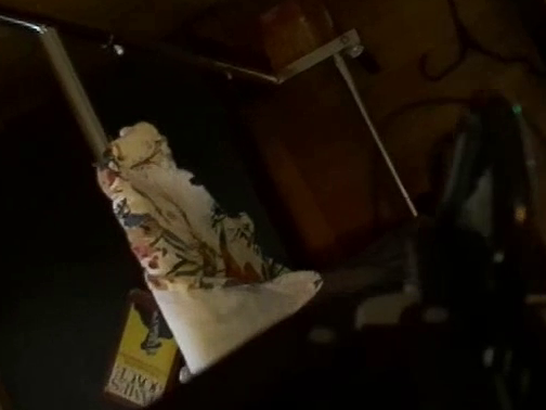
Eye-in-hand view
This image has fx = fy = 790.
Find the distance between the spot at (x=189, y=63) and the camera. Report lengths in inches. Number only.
45.3
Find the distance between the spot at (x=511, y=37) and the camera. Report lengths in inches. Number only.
59.1
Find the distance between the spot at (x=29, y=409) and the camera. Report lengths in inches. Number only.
52.5
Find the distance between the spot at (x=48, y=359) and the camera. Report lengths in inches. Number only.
51.4
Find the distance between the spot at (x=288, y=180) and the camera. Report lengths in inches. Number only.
65.2
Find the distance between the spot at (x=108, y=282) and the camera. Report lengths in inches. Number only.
49.1
